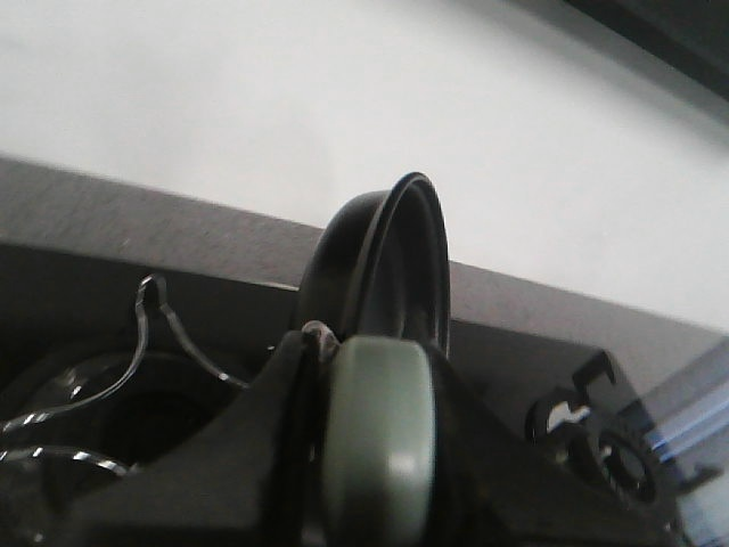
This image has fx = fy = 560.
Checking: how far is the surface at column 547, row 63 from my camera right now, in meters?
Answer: The depth is 0.51 m.
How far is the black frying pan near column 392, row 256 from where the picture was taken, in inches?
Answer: Looks like 10 in.
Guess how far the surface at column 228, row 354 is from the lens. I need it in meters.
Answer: I'd say 0.42 m.
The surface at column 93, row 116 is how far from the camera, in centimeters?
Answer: It's about 44 cm away.
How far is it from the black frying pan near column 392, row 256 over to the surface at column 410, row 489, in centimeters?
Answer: I get 18 cm.
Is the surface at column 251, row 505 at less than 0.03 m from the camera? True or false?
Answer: false
